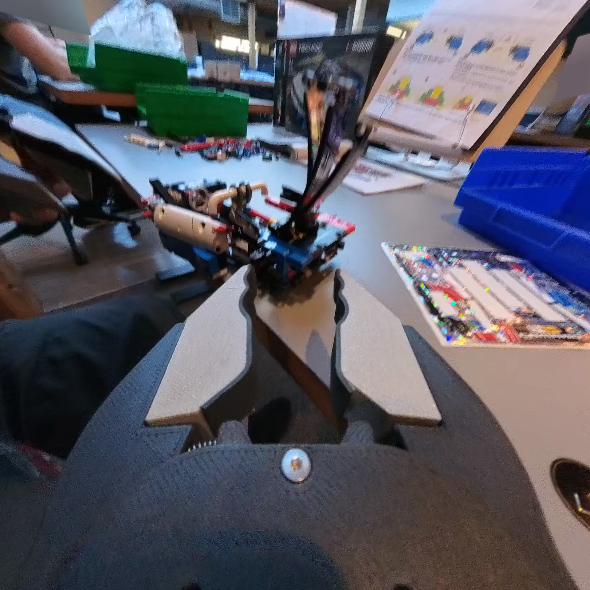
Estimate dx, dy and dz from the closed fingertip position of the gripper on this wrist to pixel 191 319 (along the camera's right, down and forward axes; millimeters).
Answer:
(-39, 23, -59)

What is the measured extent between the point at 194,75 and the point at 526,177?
4448mm

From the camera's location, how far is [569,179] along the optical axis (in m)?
0.428

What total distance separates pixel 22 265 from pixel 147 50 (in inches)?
47.90

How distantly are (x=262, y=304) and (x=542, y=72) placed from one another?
68.1cm

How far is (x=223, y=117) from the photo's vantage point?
737 mm

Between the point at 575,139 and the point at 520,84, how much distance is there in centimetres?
119.9

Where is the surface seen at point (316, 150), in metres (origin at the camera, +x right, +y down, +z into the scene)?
(0.015, -0.099, 0.169)

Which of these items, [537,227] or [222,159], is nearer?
[537,227]

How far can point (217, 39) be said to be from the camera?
476.0 cm

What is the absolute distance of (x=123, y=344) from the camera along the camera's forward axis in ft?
0.886

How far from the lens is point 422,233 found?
34.8 centimetres

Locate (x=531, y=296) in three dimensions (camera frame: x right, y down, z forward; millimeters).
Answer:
(241, 2, 252)

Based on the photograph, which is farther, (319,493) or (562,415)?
(562,415)

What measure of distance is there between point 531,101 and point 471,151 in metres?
0.111

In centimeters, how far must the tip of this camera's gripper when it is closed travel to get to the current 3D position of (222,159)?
51.2

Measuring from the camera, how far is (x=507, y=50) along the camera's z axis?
0.482 metres

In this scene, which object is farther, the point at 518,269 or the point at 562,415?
the point at 518,269

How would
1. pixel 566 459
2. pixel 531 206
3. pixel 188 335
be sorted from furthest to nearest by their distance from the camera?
pixel 531 206, pixel 566 459, pixel 188 335

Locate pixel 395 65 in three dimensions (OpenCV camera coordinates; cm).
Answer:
(24.4, -55.4, 59.8)

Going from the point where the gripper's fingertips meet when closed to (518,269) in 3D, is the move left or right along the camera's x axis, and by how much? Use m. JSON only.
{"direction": "right", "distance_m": 0.265}

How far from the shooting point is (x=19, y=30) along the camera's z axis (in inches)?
33.13

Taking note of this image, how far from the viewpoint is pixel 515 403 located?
159 millimetres

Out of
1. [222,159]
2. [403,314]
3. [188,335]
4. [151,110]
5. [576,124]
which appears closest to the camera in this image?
[188,335]

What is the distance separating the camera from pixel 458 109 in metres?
0.524

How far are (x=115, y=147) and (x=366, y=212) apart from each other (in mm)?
566

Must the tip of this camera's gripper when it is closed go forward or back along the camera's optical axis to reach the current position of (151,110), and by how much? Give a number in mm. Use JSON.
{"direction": "forward", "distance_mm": 490}
